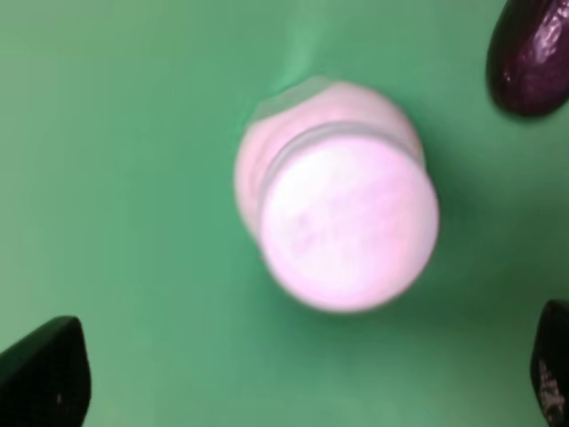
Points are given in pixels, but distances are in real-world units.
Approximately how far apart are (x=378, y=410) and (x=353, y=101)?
21.7 centimetres

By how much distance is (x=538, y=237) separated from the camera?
0.279 metres

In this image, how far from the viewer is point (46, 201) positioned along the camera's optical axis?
0.269 meters

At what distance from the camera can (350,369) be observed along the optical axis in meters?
0.296

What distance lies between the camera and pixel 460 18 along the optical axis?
0.825 ft

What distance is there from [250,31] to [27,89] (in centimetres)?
10.8

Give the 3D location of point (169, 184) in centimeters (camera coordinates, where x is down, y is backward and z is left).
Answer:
(-1.3, -26.8, 5.7)

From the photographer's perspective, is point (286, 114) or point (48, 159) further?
point (48, 159)

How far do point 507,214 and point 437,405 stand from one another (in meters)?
0.113

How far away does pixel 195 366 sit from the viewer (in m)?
0.294

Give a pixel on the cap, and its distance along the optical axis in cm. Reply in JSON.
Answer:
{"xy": [348, 234], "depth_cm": 11.8}

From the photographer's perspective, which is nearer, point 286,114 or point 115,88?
point 286,114

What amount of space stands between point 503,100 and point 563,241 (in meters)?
0.091

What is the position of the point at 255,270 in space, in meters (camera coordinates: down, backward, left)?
(0.031, -0.280, 0.015)

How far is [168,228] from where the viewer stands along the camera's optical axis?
0.274 meters

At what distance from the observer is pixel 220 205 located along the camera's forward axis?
271 millimetres

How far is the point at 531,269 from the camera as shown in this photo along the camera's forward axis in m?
0.284

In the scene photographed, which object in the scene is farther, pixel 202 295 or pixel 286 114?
pixel 202 295
